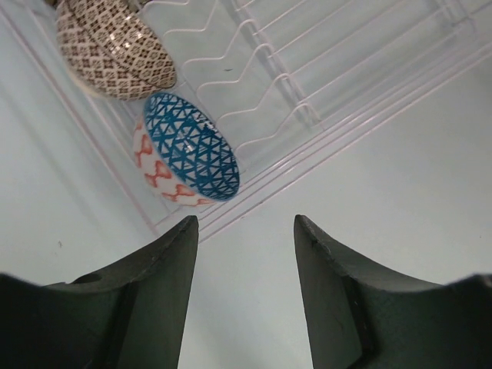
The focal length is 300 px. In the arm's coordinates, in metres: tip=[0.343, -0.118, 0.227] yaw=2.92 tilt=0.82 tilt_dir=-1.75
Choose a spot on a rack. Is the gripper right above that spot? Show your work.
Rack: at (296, 78)
Spot straight below the gripper: (256, 189)
Error right in the picture ≈ 0.048 m
Error up in the picture ≈ 0.130 m
Picture right, in the arm's axes = (cos(yaw), sin(yaw)) = (cos(2.92), sin(2.92)) = (-0.976, 0.220)
Picture up, in the arm's axes = (-sin(yaw), cos(yaw)) = (-0.220, -0.976)
Move = error right × picture right + error up × picture up = 0.048 × (-0.976, 0.220) + 0.130 × (-0.220, -0.976) = (-0.075, -0.116) m
Goal = tip + move = (0.343, -0.118) + (-0.075, -0.116) = (0.268, -0.234) m
Length of the move = √((-0.075)² + (-0.116)²) = 0.138 m
Lined up (within 0.02 m)? 0.138 ≥ 0.02, so no
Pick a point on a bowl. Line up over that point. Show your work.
Bowl: at (185, 159)
Spot straight below the gripper: (256, 189)
Error right in the picture ≈ -0.057 m
Error up in the picture ≈ 0.034 m
Picture right, in the arm's axes = (cos(yaw), sin(yaw)) = (cos(2.92), sin(2.92)) = (-0.976, 0.220)
Picture up, in the arm's axes = (-sin(yaw), cos(yaw)) = (-0.220, -0.976)
Move = error right × picture right + error up × picture up = -0.057 × (-0.976, 0.220) + 0.034 × (-0.220, -0.976) = (0.048, -0.046) m
Goal = tip + move = (0.343, -0.118) + (0.048, -0.046) = (0.391, -0.164) m
Length of the move = √(0.048² + (-0.046)²) = 0.066 m
Lined up already (within 0.02 m)? 0.066 ≥ 0.02, so no
